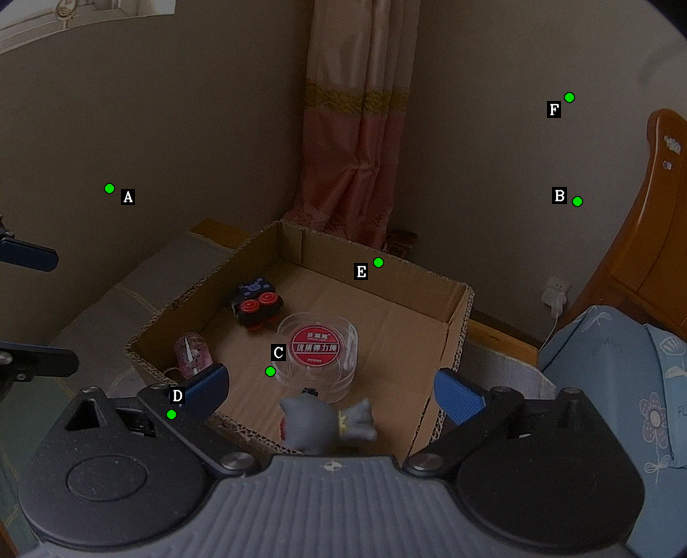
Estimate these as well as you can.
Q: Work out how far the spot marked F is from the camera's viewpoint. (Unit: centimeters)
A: about 56.4cm
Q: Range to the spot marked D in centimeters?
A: about 7.2cm
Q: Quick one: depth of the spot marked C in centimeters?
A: about 30.4cm
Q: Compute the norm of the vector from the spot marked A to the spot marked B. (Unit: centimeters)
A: about 112.5cm
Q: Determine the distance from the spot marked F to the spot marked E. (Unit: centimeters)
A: about 80.2cm
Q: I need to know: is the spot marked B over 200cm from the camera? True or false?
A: false
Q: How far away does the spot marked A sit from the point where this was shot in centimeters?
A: about 36.4cm
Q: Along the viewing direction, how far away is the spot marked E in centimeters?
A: about 37.1cm
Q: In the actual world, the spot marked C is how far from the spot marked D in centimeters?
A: about 23.7cm
